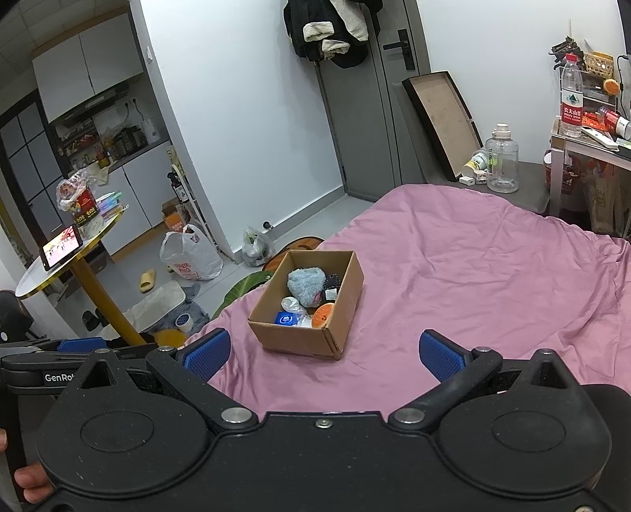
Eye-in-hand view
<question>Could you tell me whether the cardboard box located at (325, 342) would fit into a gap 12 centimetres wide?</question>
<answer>No</answer>
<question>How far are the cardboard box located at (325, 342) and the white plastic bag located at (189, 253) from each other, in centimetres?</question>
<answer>122.3 centimetres</answer>
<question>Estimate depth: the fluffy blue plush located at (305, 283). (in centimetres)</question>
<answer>57.2 centimetres</answer>
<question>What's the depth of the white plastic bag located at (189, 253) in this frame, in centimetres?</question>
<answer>144.1 centimetres</answer>
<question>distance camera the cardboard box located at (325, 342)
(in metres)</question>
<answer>0.460 metres</answer>
